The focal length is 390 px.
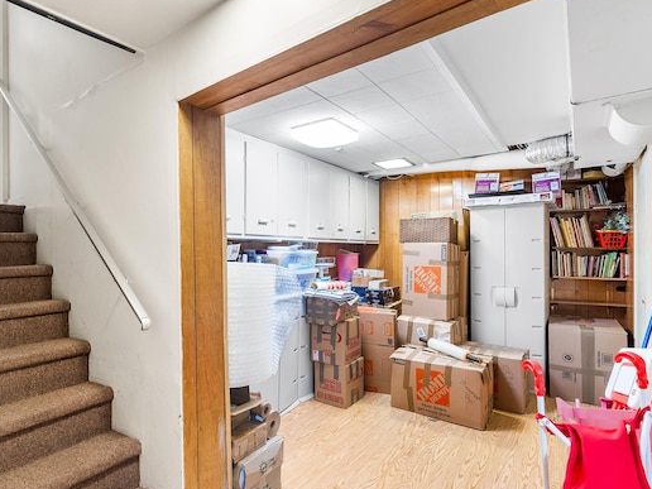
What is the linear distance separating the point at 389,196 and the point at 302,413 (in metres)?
2.95

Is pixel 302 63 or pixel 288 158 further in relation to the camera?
pixel 288 158

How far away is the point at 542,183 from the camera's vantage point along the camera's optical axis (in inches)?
153

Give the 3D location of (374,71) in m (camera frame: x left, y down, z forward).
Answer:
(-0.27, -0.96, 2.16)

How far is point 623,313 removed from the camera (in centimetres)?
405

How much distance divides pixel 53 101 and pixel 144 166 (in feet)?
3.15

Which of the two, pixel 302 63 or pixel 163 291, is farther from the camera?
pixel 163 291

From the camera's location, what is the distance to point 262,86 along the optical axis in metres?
1.32

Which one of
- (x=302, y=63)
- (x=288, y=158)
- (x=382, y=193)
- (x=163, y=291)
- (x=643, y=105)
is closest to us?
(x=302, y=63)

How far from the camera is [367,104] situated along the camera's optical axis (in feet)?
8.67

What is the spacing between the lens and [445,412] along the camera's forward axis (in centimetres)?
310

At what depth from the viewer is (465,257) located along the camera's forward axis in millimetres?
4203

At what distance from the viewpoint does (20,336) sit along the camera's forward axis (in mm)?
1742

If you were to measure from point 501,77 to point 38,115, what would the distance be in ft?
8.82

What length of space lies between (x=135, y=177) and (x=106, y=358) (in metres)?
0.83

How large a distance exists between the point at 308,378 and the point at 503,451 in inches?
63.4

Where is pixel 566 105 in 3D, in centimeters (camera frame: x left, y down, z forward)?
(-167, -97, 277)

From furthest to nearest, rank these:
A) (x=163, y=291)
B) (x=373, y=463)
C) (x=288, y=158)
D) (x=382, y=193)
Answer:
(x=382, y=193), (x=288, y=158), (x=373, y=463), (x=163, y=291)

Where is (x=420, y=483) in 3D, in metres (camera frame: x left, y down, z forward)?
(-0.54, 1.39, 2.30)

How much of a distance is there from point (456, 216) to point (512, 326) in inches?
48.8

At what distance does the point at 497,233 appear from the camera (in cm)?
414

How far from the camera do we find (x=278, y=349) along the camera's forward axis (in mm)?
2184

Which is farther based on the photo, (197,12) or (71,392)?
(71,392)
